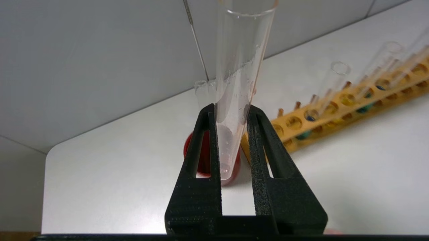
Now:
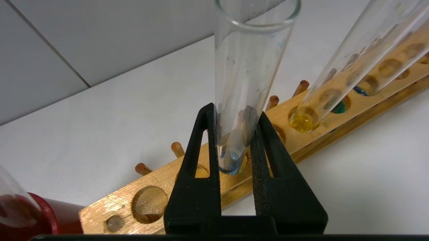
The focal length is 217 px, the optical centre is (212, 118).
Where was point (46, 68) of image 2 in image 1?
[193, 69]
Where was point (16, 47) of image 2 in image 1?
[186, 58]
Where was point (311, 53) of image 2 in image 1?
[354, 64]
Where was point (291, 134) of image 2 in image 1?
[341, 106]
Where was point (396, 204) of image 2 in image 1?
[402, 154]
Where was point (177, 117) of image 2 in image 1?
[265, 101]
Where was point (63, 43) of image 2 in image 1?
[207, 56]
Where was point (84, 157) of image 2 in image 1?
hidden
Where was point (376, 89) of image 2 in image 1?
[389, 86]
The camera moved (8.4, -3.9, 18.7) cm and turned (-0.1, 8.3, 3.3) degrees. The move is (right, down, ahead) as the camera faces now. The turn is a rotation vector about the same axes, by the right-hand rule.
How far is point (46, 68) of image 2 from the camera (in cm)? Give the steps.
Same point in image 1: (193, 69)
Lens distortion: small
Corrected for the turn = (193, 69) rotated by (0.1, -8.3, -3.3) degrees = (158, 70)
Shift in x = 158 - 46 = 112 px
Pixels from centre = 158 - 212 = -54 px
Depth = (focal length * move right - pixels from centre * move ahead) / shift = (217 * 8.4 - (-54) * 18.7) / 112 = (1822.8 - (-1009.8)) / 112 = 2832.6 / 112 = 25.3 cm
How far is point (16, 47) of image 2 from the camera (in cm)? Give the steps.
Same point in image 1: (186, 58)
Lens distortion: small
Corrected for the turn = (186, 58) rotated by (0.1, -8.3, -3.3) degrees = (150, 58)
Shift in x = 150 - 16 = 134 px
Pixels from centre = 150 - 212 = -62 px
Depth = (focal length * move right - pixels from centre * move ahead) / shift = (217 * 8.4 - (-62) * 18.7) / 134 = (1822.8 - (-1159.4)) / 134 = 2982.2 / 134 = 22.3 cm
